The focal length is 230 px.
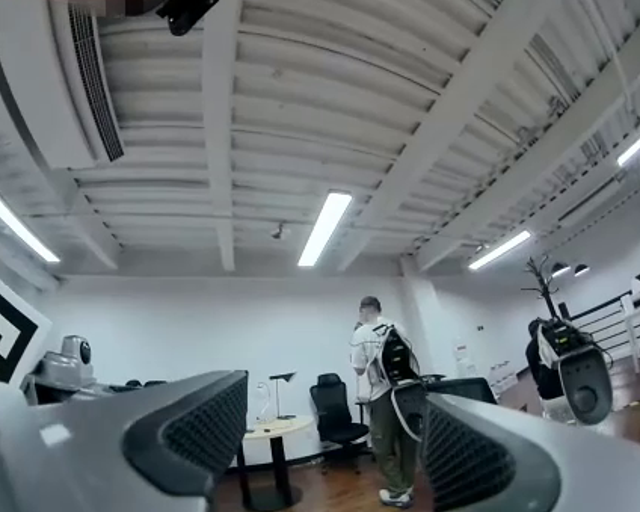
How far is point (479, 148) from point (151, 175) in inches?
128.35

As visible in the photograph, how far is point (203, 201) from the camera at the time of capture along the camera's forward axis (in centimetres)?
221.1

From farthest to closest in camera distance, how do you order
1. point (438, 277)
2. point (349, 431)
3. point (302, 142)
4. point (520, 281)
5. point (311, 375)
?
point (520, 281) → point (438, 277) → point (311, 375) → point (349, 431) → point (302, 142)

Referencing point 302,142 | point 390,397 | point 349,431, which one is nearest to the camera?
point 390,397

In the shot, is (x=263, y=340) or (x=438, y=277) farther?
(x=438, y=277)

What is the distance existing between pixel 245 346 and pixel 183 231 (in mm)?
1607

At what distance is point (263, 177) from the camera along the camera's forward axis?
2.102 metres

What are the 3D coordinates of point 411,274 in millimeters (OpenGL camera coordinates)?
(1618, -314, -3848)

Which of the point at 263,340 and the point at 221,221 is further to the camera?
the point at 263,340

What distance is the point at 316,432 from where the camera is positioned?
2.417m

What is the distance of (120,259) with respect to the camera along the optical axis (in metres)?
2.567

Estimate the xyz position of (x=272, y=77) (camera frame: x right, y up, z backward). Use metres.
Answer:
(-0.331, 1.207, -1.324)

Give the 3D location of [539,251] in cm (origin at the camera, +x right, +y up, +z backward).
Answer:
(511.2, 16.8, -403.2)

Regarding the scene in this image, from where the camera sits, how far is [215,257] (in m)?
3.026

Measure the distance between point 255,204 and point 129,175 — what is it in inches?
50.76

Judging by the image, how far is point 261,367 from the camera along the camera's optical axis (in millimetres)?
2617

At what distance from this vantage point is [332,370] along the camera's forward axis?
2852mm

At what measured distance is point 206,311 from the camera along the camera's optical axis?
271.2cm

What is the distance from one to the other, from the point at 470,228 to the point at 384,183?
1.590 meters

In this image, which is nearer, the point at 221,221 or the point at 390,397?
the point at 390,397

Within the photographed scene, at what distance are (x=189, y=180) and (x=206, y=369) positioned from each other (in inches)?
83.29

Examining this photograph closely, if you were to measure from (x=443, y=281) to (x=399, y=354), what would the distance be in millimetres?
3236

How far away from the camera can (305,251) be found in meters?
2.284
